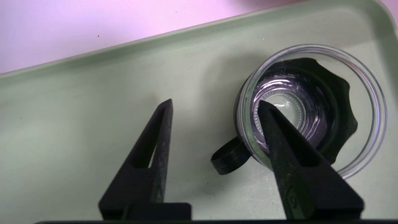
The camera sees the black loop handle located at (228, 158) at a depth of 123 mm.
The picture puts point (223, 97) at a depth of 158 mm.
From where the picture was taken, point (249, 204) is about 151 mm away.
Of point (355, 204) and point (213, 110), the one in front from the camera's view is point (355, 204).
